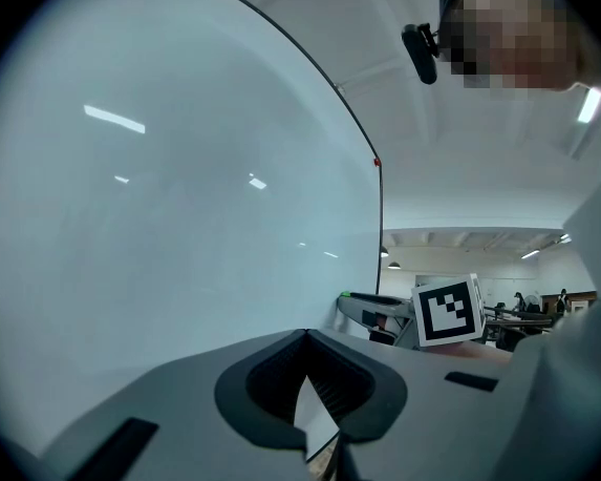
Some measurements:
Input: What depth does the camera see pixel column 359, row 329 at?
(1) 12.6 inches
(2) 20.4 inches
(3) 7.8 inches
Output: 1
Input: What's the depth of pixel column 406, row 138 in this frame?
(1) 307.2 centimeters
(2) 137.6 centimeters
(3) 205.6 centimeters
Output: 3
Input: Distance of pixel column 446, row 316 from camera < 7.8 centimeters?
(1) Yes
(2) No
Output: 2
